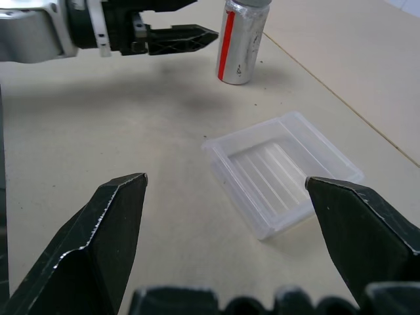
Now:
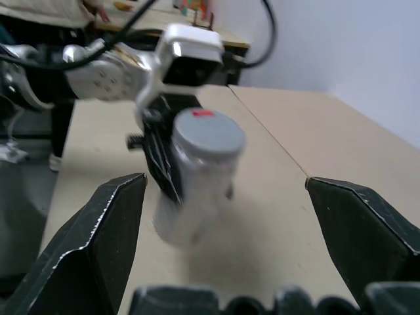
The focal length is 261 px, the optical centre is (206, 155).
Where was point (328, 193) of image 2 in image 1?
on the gripper
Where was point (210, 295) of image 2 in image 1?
on the gripper
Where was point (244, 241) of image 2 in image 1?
[196, 101]
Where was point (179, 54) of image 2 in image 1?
out of view
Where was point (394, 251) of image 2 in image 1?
on the gripper
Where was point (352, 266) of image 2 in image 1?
on the gripper
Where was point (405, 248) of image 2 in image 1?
on the gripper
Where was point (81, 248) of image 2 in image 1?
on the gripper
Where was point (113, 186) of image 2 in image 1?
on the gripper
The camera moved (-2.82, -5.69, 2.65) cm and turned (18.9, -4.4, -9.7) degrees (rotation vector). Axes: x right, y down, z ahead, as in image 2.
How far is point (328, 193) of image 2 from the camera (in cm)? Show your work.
Match in image 1: it moves with the camera, so can't triangulate
Depth ≈ 8.8 cm
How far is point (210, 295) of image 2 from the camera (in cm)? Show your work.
Match in image 1: it moves with the camera, so can't triangulate
Depth ≈ 5.0 cm
